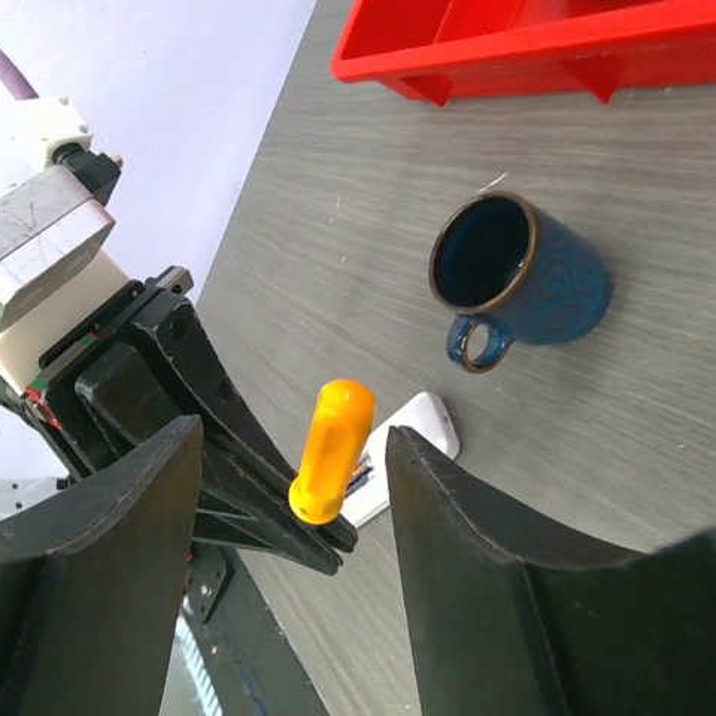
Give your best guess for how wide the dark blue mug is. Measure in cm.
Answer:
8cm
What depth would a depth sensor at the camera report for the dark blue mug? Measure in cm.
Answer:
26cm
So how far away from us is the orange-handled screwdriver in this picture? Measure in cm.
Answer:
15cm
